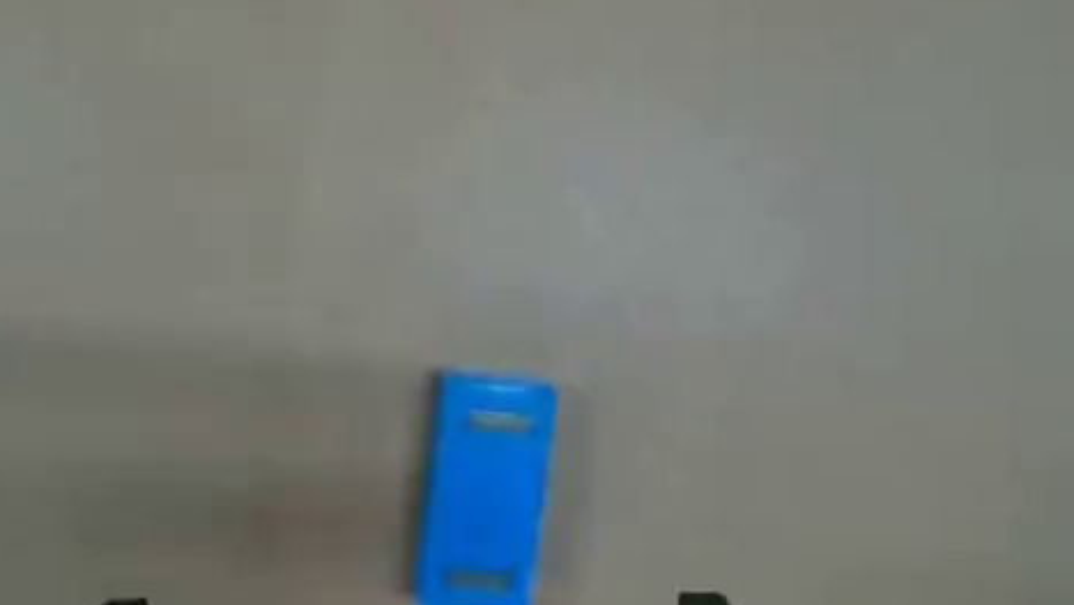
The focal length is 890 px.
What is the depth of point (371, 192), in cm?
42.7
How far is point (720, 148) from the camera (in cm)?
43.0
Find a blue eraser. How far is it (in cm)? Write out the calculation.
Location: (493, 422)
Edge pixels: (425, 488), (544, 503)
Size in the image = √((544 - 425)² + (503 - 488)²) = 120 px
Real size ≈ 5.3 cm
Depth = focal length · real size / size in the image = 890 · 5.3 / 120 = 39.3 cm
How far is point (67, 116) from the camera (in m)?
0.42
